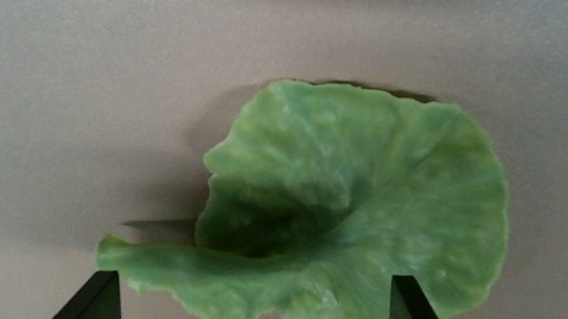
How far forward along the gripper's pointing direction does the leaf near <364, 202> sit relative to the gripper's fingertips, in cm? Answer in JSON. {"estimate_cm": 0.7}
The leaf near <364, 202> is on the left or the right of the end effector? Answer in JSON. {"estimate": "right"}
